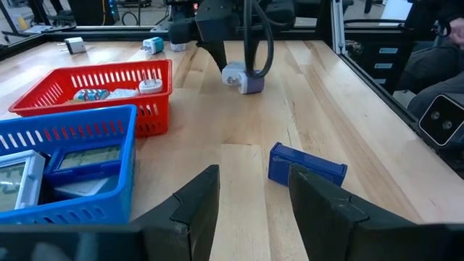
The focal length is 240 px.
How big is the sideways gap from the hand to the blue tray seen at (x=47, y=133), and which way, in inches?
Left: 7.2 in.
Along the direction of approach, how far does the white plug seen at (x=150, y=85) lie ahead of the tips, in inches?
8.4 in.
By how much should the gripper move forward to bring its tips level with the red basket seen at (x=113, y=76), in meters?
0.232 m.
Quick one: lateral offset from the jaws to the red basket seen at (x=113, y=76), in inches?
Left: 7.0 in.
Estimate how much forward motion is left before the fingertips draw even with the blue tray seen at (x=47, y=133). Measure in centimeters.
10.4 cm.
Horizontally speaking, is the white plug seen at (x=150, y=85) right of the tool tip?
No.
